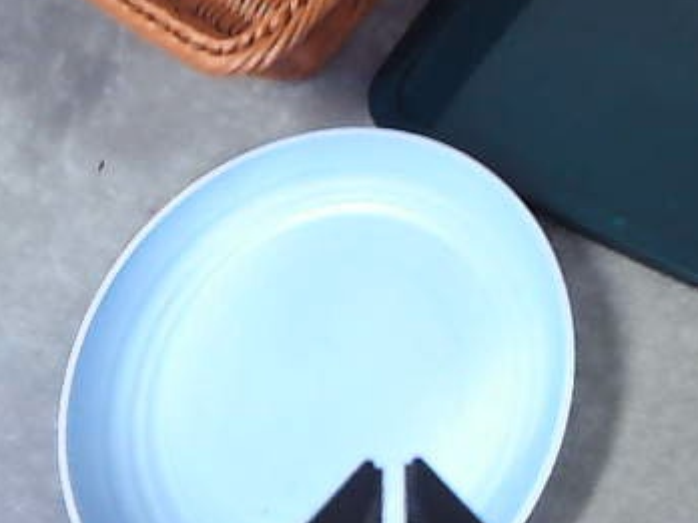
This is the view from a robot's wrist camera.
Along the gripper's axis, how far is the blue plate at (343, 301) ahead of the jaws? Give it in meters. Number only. 0.223
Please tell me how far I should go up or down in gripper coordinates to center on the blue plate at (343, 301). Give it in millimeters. 68 down
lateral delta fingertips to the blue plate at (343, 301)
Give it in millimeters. 18 left
